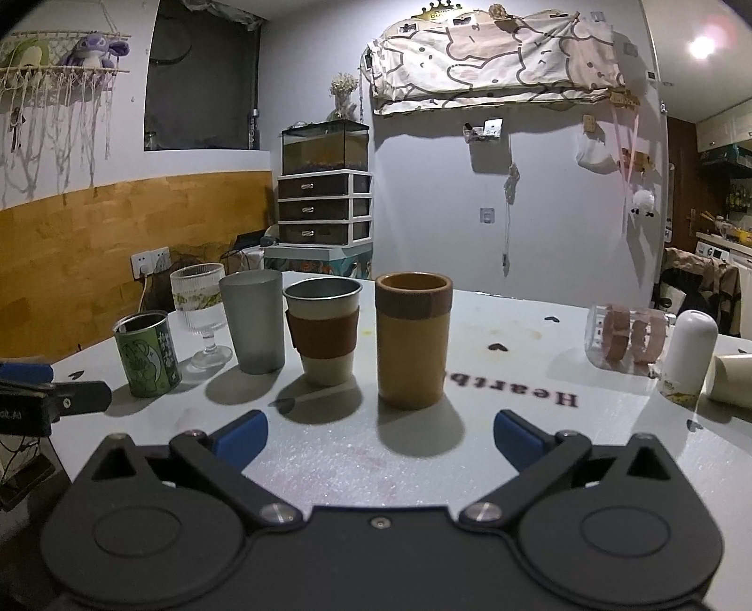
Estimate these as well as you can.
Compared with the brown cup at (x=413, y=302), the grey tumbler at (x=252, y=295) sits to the left in the photo.
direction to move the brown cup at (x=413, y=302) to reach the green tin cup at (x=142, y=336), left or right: left
